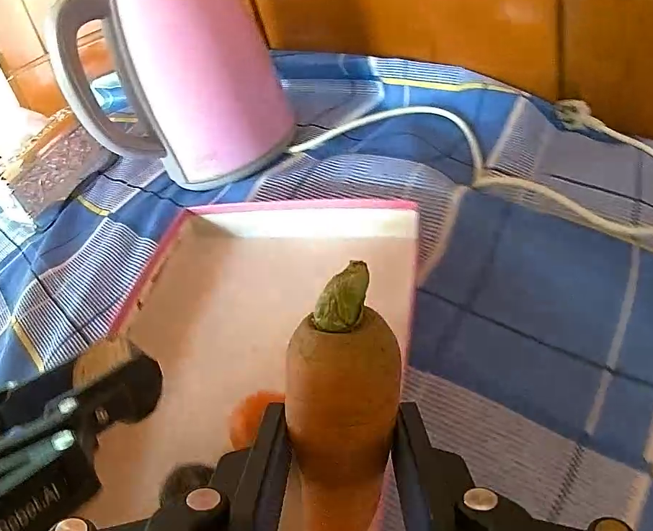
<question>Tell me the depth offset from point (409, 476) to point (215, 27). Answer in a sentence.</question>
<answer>Compared with point (409, 476), point (215, 27) is farther from the lens by 0.244 m.</answer>
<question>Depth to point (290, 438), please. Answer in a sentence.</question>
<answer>As far as I can tell, point (290, 438) is 0.105 m from the camera.</answer>
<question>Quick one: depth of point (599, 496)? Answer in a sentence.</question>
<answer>The range from the camera to point (599, 496) is 0.162 m.</answer>
